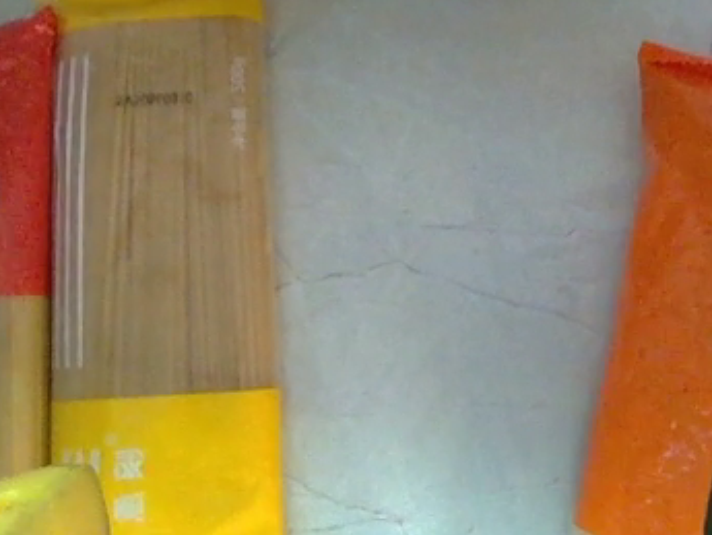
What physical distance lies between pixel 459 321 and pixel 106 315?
118 millimetres

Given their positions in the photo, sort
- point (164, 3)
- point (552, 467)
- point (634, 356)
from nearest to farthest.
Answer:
point (634, 356)
point (552, 467)
point (164, 3)

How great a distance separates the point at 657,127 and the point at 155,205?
165 millimetres

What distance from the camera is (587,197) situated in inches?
10.67

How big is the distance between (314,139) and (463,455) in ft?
0.399

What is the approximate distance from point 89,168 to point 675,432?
0.205m

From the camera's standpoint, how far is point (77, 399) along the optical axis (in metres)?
0.272

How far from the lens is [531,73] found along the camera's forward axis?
279 mm

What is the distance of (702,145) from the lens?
0.231 meters

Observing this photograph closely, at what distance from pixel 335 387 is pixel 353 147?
85 millimetres

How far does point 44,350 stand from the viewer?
0.921ft

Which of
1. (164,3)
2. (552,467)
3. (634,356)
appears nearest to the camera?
(634,356)

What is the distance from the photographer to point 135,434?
266 mm

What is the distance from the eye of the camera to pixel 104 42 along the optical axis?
28.5cm

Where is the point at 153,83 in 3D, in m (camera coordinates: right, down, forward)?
(-0.070, -0.064, 0.281)

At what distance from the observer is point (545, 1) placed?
0.917 feet

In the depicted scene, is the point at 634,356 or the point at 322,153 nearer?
the point at 634,356

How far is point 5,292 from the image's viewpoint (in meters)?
0.277

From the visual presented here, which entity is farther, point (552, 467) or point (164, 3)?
point (164, 3)

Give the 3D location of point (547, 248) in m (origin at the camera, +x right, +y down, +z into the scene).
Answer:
(0.065, -0.006, 0.273)

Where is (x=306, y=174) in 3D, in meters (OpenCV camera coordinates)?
(-0.018, -0.034, 0.293)

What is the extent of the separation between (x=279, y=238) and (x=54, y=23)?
112 mm

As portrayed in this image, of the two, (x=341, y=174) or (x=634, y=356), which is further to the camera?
(x=341, y=174)
